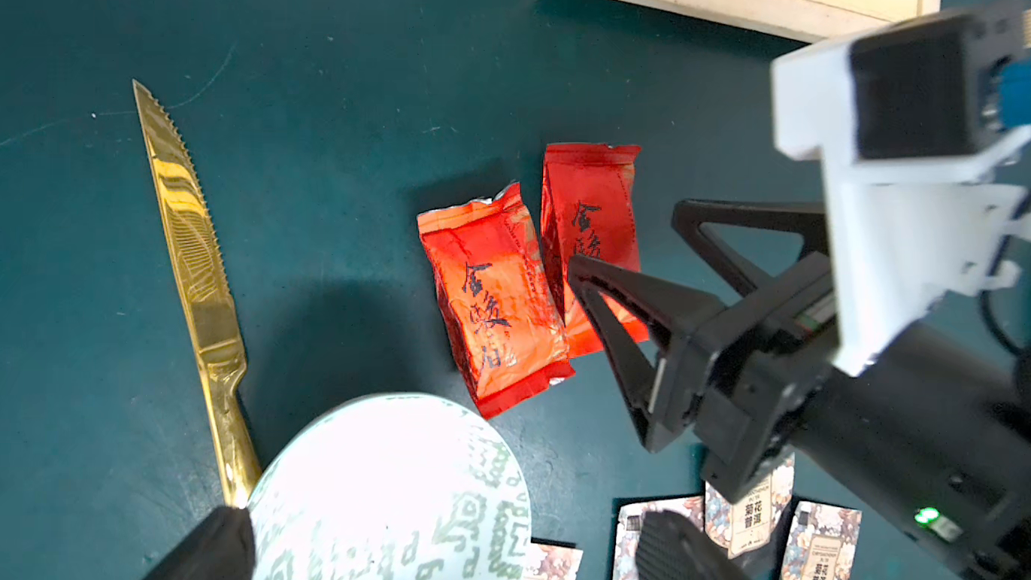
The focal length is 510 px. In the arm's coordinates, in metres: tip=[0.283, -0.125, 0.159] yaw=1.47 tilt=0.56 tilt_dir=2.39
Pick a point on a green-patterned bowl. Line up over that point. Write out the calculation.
Green-patterned bowl: pixel (392, 502)
Spot straight below the gripper: (335, 358)
Gap right in the image ~ 0.025 m
Gap up in the image ~ -0.065 m
Image right, in the arm's axes = (cos(yaw), sin(yaw)) = (cos(1.47), sin(1.47)) = (0.101, 0.995)
Image up, in the arm's axes = (-sin(yaw), cos(yaw)) = (-0.995, 0.101)
Move = gap right * image right + gap up * image up = 0.025 * (0.101, 0.995) + (-0.065) * (-0.995, 0.101) = (0.067, 0.018) m
Goal = tip + move = (0.283, -0.125) + (0.067, 0.018) = (0.350, -0.107) m
Length of the move = sqrt(0.067**2 + 0.018**2) = 0.069 m
Lined up before the move (within 0.02 m)? 0.069 >= 0.02, so no
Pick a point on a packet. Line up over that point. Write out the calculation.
Packet: pixel (478, 238)
Spot straight below the gripper: (335, 358)
Gap right in the image ~ 0.064 m
Gap up in the image ~ 0.052 m
Image right, in the arm's axes = (cos(yaw), sin(yaw)) = (cos(1.47), sin(1.47)) = (0.101, 0.995)
Image up, in the arm's axes = (-sin(yaw), cos(yaw)) = (-0.995, 0.101)
Move = gap right * image right + gap up * image up = 0.064 * (0.101, 0.995) + 0.052 * (-0.995, 0.101) = (-0.045, 0.069) m
Goal = tip + move = (0.283, -0.125) + (-0.045, 0.069) = (0.238, -0.056) m
Length of the move = sqrt((-0.045)**2 + 0.069**2) = 0.082 m
Lined up before the move (within 0.02 m)? 0.082 >= 0.02, so no
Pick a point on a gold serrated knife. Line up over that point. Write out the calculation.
Gold serrated knife: pixel (207, 301)
Spot straight below the gripper: (335, 358)
Gap right in the image ~ -0.053 m
Gap up in the image ~ 0.028 m
Image right, in the arm's axes = (cos(yaw), sin(yaw)) = (cos(1.47), sin(1.47)) = (0.101, 0.995)
Image up, in the arm's axes = (-sin(yaw), cos(yaw)) = (-0.995, 0.101)
Move = gap right * image right + gap up * image up = -0.053 * (0.101, 0.995) + 0.028 * (-0.995, 0.101) = (-0.033, -0.050) m
Goal = tip + move = (0.283, -0.125) + (-0.033, -0.050) = (0.250, -0.175) m
Length of the move = sqrt((-0.033)**2 + (-0.050)**2) = 0.060 m
Lined up before the move (within 0.02 m)? 0.060 >= 0.02, so no
